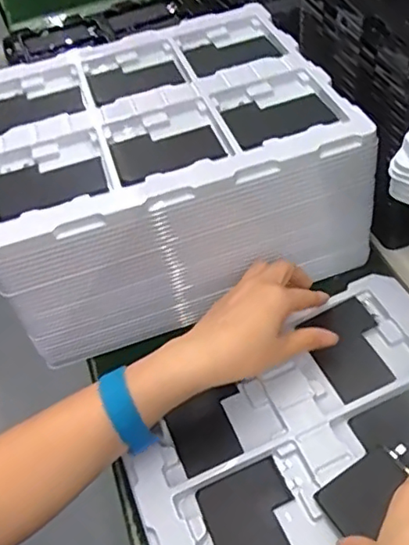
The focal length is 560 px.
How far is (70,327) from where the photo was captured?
0.485 m

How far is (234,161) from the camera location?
0.446 m

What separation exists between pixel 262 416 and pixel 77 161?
0.866ft

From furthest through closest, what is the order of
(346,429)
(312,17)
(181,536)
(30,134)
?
(312,17) → (30,134) → (346,429) → (181,536)

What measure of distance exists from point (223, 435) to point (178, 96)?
30.3 cm

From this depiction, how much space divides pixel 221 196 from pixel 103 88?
198mm

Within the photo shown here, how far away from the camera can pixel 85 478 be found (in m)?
0.403

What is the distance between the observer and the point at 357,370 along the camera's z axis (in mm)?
457

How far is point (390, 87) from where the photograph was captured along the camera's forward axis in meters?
0.463

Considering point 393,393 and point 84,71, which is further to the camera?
point 84,71

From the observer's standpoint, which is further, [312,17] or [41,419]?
[312,17]

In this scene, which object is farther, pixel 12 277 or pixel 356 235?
pixel 356 235

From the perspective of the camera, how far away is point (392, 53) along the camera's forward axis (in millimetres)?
457

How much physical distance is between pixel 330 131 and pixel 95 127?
8.03 inches

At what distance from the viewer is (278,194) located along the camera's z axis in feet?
1.495

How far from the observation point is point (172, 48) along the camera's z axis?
0.595m

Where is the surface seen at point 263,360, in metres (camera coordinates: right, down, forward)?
(0.044, 0.067, 0.422)

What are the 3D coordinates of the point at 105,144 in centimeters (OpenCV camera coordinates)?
(-8.5, -11.0, 49.6)

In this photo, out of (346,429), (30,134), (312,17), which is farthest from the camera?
(312,17)

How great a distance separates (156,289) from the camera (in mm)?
485

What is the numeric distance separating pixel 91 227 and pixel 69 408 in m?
0.131

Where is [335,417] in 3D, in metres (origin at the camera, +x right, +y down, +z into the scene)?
(0.102, 0.113, 0.429)

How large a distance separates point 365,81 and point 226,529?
38.5cm
